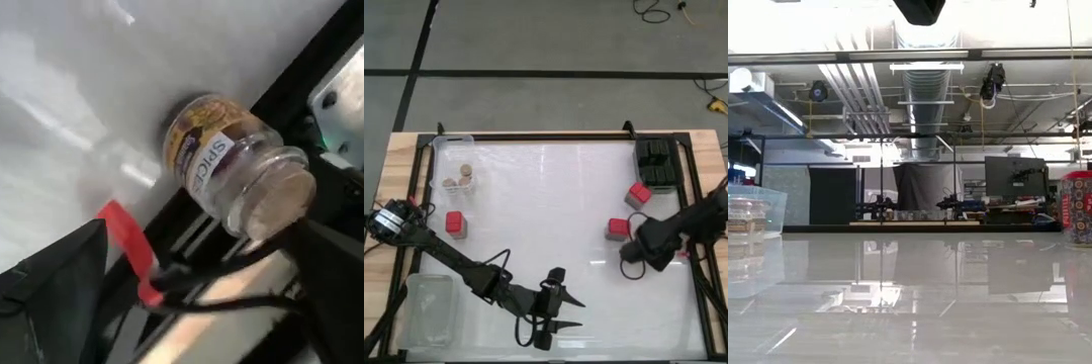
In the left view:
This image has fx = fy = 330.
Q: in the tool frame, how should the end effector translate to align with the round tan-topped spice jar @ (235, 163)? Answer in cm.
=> 0.9 centimetres right and 2.2 centimetres up
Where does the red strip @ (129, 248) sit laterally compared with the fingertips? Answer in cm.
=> 2.9 centimetres left
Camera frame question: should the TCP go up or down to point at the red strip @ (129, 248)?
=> down
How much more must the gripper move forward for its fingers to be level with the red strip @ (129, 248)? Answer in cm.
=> 2.0 centimetres
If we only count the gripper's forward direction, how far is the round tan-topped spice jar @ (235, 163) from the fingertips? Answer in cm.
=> 0.9 centimetres
